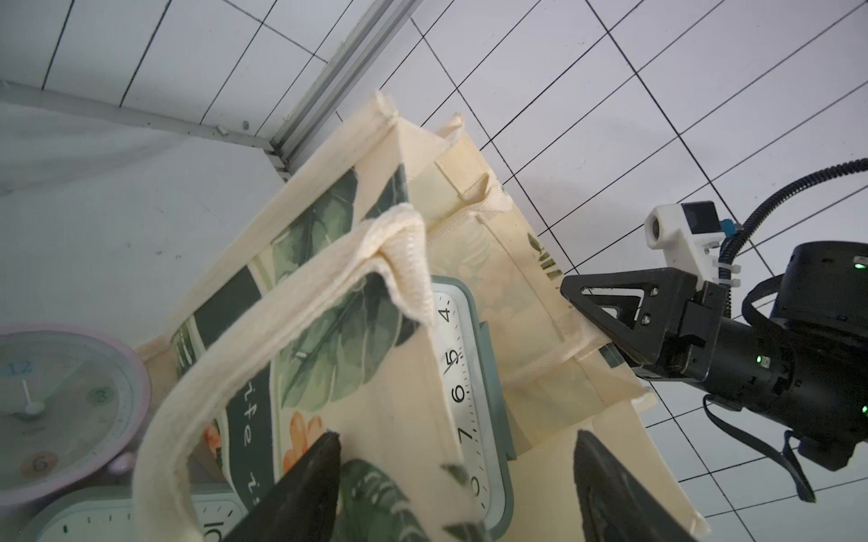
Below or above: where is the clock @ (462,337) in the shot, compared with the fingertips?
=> The clock @ (462,337) appears above the fingertips in the shot.
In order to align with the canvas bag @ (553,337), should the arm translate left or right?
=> Right, I think.
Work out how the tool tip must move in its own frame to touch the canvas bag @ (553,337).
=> The gripper should go 3.6 inches right, 3.1 inches down and 5.9 inches forward.
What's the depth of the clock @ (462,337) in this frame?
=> Depth: 8.3 inches.
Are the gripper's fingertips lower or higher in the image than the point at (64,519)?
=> The gripper's fingertips are higher in the image.
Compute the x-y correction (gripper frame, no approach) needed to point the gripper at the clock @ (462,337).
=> To line the gripper up with the clock @ (462,337) in its own frame, it should move 0.4 inches right and 1.8 inches down.
